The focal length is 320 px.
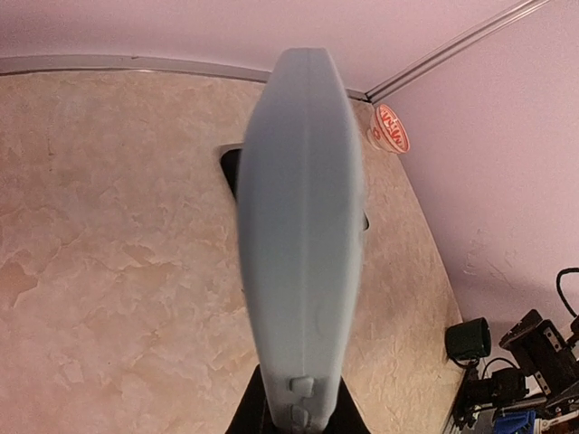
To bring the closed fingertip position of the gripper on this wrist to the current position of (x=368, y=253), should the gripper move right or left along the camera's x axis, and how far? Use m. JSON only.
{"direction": "right", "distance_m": 0.122}

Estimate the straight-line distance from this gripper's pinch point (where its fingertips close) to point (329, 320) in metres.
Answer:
0.053

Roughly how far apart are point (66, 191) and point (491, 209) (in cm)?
83.8

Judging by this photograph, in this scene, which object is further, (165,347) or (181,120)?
(181,120)

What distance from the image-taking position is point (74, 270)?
0.204m

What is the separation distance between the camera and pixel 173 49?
13.32 inches

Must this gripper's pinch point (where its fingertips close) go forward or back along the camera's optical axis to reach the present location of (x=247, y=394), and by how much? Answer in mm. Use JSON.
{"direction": "back", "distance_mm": 26}

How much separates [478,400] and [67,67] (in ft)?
3.021

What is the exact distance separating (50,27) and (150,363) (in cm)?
31.9

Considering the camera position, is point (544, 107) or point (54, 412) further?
point (544, 107)

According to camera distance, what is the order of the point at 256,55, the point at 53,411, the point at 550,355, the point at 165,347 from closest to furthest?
the point at 53,411
the point at 165,347
the point at 550,355
the point at 256,55

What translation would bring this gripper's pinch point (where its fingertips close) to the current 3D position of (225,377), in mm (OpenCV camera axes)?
(-60, 94, 166)

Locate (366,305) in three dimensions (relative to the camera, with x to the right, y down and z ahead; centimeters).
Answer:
(11.1, 12.7, 44.4)

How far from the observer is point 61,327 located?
0.182 m

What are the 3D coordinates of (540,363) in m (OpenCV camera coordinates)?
(0.323, 0.189, 0.293)

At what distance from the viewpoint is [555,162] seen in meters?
0.564

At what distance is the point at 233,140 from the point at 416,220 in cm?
48.6

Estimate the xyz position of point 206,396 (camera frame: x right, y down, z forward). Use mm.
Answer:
(-72, 155, 240)

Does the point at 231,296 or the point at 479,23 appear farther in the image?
the point at 479,23

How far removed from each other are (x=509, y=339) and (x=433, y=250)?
0.404 metres

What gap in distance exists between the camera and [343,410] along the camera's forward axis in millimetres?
64

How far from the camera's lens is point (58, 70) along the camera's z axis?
235 mm

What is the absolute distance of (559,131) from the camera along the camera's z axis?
0.542 meters

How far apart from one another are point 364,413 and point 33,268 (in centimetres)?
40.4

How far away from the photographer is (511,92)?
0.598 m

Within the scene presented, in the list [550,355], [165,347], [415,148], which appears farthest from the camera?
[415,148]

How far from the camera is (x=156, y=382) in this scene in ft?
0.712
